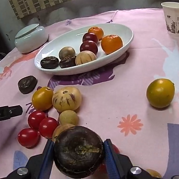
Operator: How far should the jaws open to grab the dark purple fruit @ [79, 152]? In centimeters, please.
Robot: 3.7 cm
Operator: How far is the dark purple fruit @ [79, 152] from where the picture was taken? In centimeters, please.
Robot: 10.3 cm
